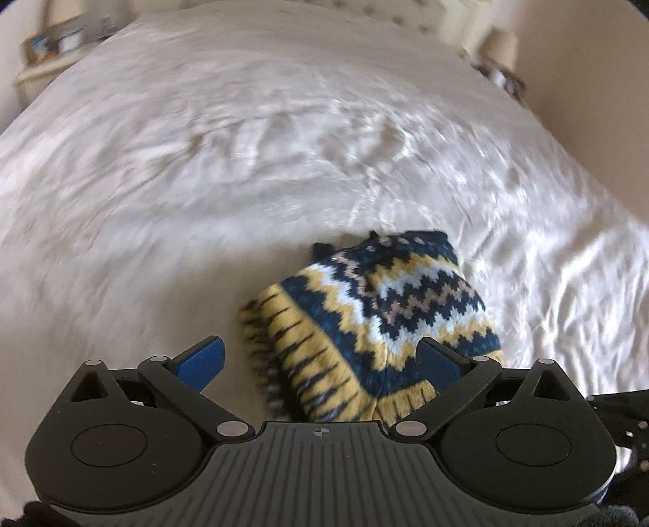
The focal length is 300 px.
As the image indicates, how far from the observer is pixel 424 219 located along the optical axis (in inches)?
14.51

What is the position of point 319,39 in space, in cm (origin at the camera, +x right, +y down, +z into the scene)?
(0.0, -76.4, 77.5)

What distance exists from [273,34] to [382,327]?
38.63 inches

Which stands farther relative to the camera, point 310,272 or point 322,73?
point 322,73

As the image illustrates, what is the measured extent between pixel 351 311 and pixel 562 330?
1.116ft

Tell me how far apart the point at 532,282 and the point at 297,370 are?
1.201 ft

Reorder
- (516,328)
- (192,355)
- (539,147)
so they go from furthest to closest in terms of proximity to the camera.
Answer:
(539,147) → (516,328) → (192,355)

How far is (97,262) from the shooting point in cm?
22.1

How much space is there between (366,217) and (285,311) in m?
0.179

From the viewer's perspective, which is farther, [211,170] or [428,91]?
[428,91]

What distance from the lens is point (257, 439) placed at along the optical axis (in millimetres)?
60

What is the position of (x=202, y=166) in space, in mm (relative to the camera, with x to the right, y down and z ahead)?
(-139, -126, 323)

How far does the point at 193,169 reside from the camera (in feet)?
1.039

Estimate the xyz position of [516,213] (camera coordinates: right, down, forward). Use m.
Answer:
(0.347, -0.104, 0.444)

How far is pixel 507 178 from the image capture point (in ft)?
1.711

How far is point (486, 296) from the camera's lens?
31.8 cm

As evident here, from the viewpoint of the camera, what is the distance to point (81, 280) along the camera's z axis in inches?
8.14

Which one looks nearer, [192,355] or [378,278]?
[192,355]

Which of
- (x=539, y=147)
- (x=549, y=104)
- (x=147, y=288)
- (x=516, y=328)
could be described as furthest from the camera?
(x=549, y=104)

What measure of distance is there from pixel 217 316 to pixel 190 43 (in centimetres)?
83.7

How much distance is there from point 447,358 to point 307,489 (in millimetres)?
72

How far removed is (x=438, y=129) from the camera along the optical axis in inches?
22.18

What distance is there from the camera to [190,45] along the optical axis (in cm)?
60.6
